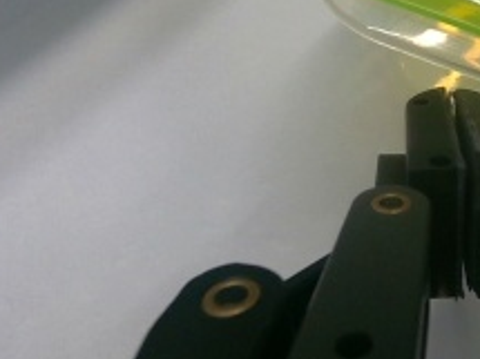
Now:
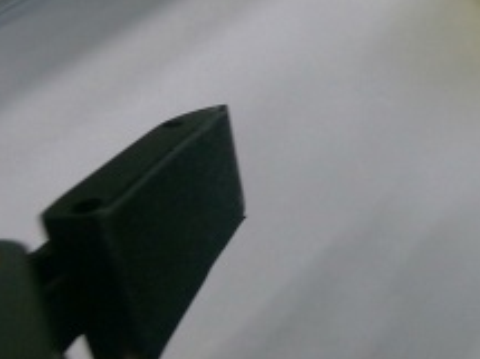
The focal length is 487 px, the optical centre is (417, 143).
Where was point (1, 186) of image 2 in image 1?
out of view
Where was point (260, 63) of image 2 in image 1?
[104, 197]
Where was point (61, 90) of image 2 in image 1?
out of view
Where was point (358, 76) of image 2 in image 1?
[241, 207]
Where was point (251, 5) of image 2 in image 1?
[88, 106]
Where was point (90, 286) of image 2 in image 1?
on the gripper
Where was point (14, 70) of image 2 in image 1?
out of view
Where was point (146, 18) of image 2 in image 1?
out of view
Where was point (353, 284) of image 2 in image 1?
out of view
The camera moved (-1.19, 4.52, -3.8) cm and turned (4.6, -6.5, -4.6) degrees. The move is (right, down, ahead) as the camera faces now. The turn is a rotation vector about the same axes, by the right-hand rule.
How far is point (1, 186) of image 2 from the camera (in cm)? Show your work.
Same point in image 1: out of view, so can't triangulate
Estimated depth ≈ 14.6 cm
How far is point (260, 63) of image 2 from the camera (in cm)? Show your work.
Same point in image 1: (104, 197)
Lens distortion: small
Corrected for the turn = (104, 197) rotated by (-4.6, 6.5, 4.6) degrees = (170, 210)
Shift in y = 210 − 63 = 147 px
Pixels from centre = 210 − 143 = 67 px
Depth = (focal length × move down − pixels from centre × move ahead) ÷ shift = (487 × 4.52 − 67 × (-3.8)) ÷ 147 = (2201.24 − (-254.6)) ÷ 147 = 2455.84 ÷ 147 = 16.7 cm
